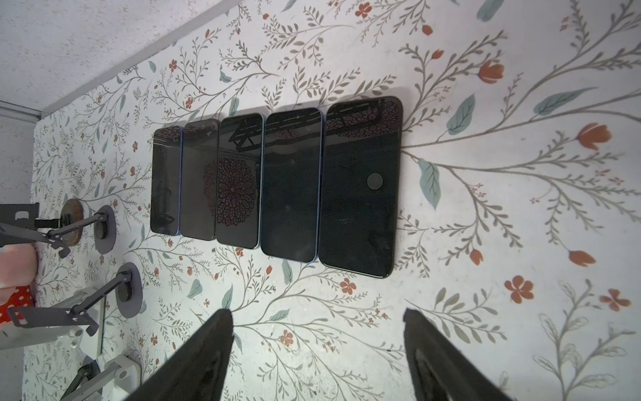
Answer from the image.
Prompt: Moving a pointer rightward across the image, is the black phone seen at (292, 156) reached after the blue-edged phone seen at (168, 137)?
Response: Yes.

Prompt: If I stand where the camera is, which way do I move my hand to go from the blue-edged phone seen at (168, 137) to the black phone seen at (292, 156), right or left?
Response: Right.

